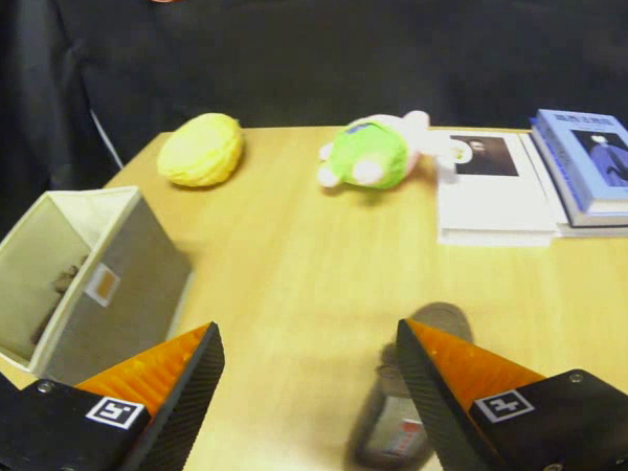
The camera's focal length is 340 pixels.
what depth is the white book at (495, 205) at 42.2 centimetres, roughly.
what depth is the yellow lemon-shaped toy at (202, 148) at 58.5 centimetres, roughly.
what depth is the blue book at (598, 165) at 34.6 centimetres, roughly.
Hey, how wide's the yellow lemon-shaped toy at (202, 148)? roughly 15.2 centimetres
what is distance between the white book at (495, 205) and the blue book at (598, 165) 17.3 centimetres
